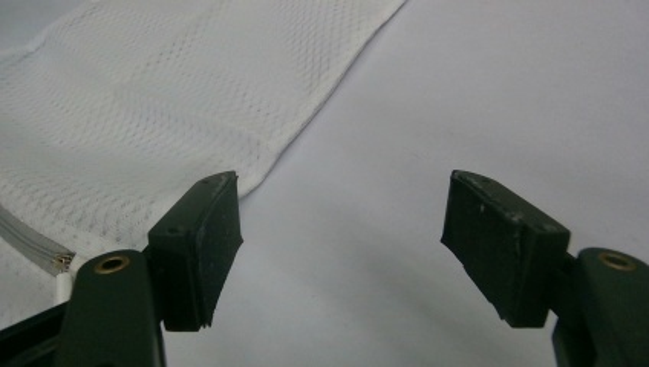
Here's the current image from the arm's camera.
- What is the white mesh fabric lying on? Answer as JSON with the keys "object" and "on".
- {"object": "white mesh fabric", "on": "plain pale surface"}
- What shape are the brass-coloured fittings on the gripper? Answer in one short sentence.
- They are round rings.
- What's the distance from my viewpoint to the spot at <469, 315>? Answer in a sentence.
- That's 12.5 centimeters.
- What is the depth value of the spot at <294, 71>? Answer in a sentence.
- The depth is 21.9 centimeters.
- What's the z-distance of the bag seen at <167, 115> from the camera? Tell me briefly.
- Roughly 21.3 centimeters from the viewpoint.
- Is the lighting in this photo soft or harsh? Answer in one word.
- Soft
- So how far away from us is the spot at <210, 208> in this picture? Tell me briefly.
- About 7.7 centimeters from the camera.
